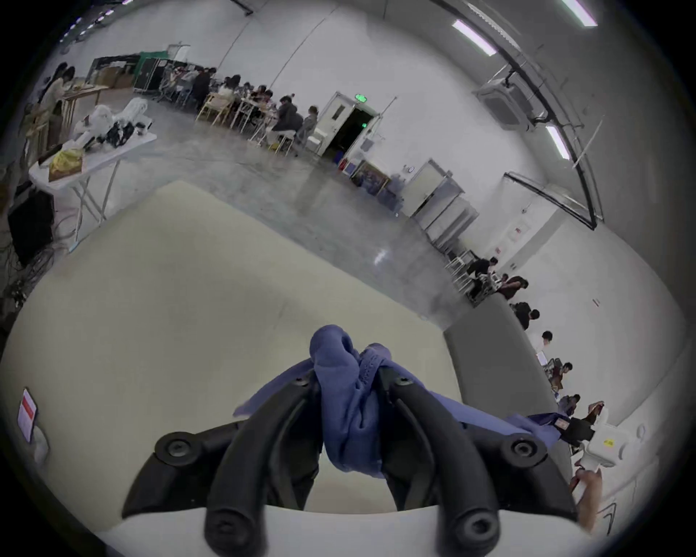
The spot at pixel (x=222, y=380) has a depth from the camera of 0.4 metres.
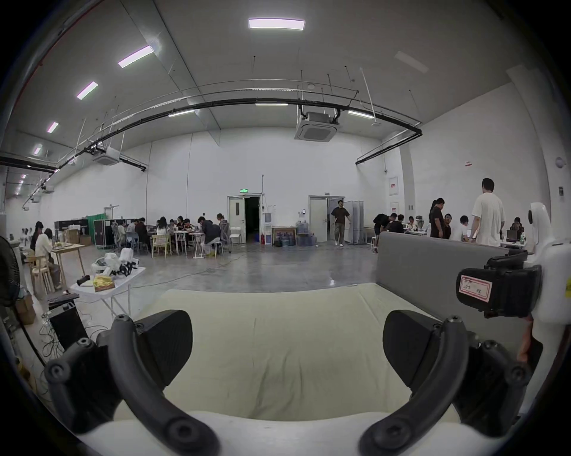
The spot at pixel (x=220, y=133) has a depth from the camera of 6.5 metres.
